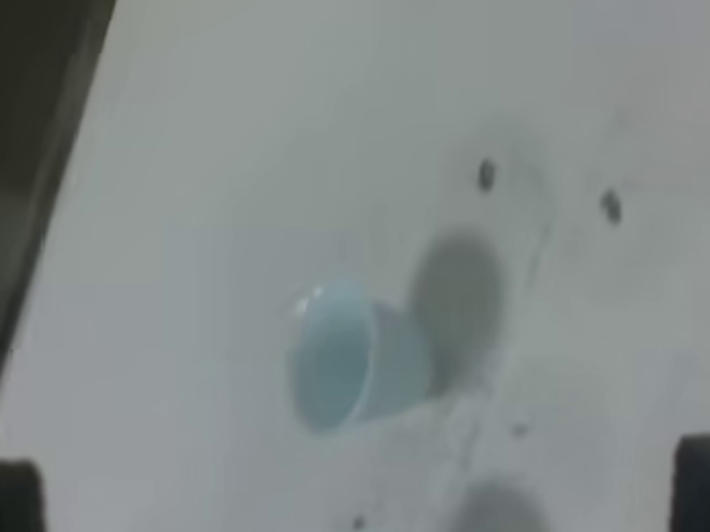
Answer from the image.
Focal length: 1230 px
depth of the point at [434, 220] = 47.1 centimeters
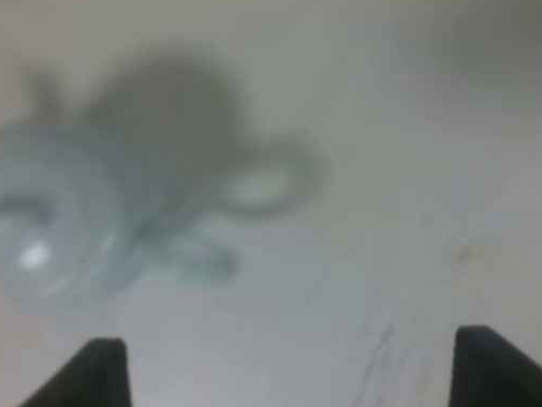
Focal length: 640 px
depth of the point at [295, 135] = 26.1 centimeters
